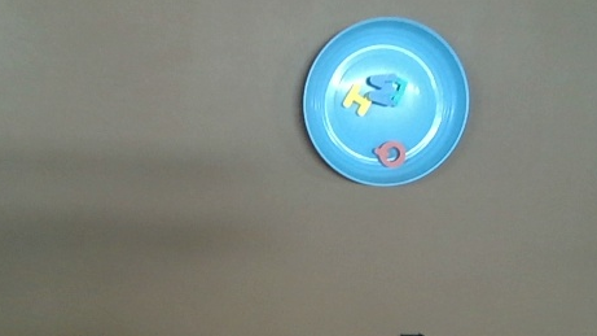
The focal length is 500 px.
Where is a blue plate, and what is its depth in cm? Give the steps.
Location: (385, 92)
Opposite edges: (385, 18), (385, 186)
Apparent size = 186 − 18 = 168 px
Actual size ≈ 19.7 cm
Depth = focal length × actual size / apparent size = 500 × 19.7 / 168 = 58.6 cm
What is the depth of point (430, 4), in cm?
60.2
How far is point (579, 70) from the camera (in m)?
0.618
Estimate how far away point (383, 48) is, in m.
0.600
